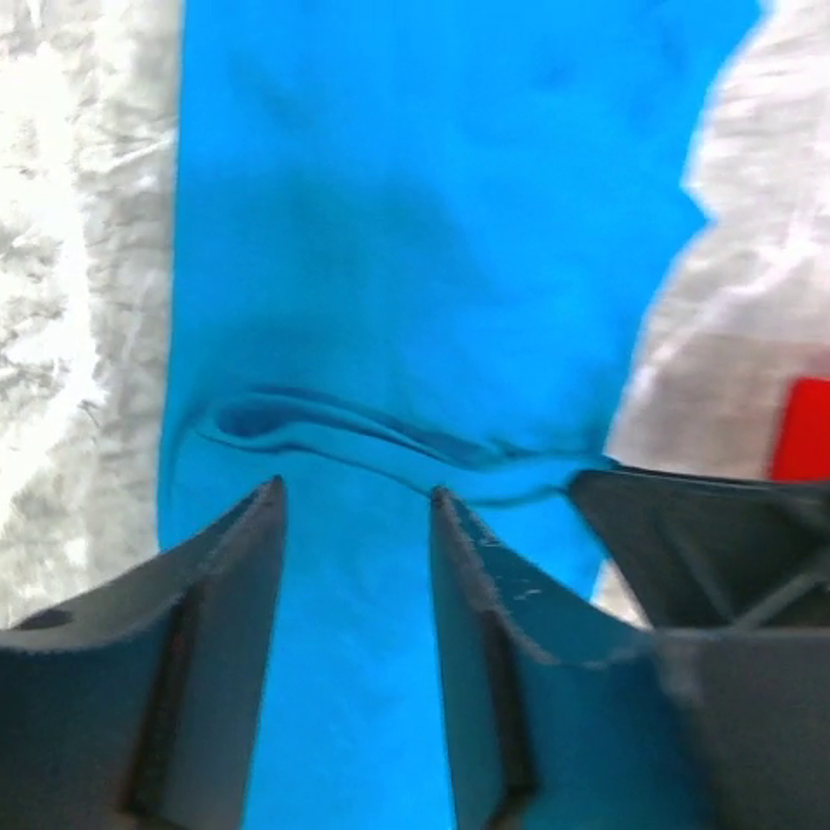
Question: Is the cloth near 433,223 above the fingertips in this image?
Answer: yes

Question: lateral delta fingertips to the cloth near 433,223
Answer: right: 2.3 centimeters

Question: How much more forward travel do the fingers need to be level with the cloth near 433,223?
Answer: about 14.0 centimeters

